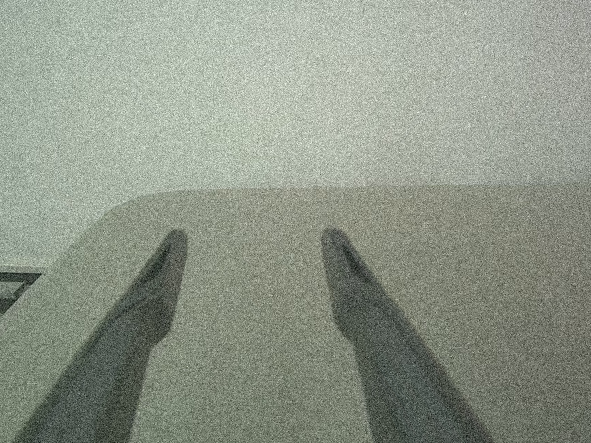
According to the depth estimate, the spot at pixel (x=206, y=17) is 58.0cm from the camera.
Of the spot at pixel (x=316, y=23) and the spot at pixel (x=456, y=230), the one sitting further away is the spot at pixel (x=316, y=23).
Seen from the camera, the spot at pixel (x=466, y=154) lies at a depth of 70.3cm.
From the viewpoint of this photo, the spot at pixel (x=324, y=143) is 68.5cm away.
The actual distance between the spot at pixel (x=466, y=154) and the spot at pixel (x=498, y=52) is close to 18.3cm.
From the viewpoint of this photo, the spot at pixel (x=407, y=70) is 63.0cm away.
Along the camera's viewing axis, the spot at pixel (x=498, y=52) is 62.0cm out.
